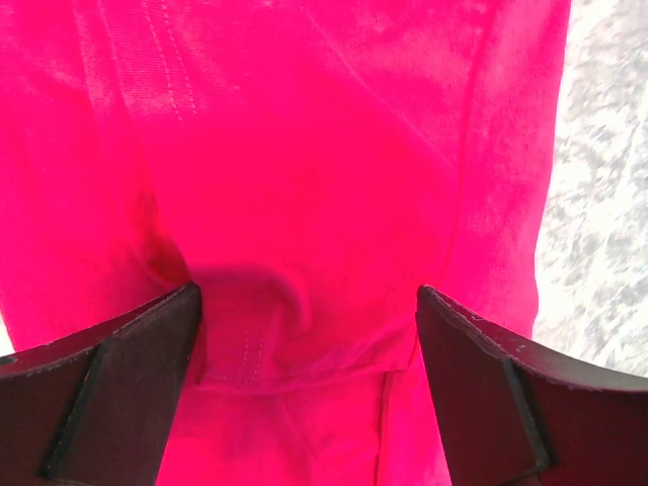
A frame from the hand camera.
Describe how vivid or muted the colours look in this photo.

The colours look very vivid, with the fabric strongly saturated.

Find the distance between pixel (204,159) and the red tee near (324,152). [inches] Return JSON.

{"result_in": 1.9}

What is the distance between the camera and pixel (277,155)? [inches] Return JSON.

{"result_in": 6.3}

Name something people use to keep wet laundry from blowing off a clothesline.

Clothes pegs.

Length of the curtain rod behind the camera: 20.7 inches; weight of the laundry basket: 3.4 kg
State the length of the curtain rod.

The curtain rod is 20.7 inches long.

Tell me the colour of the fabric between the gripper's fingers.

The fabric is a bright pinkish red.

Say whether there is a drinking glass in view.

No, there isn't.

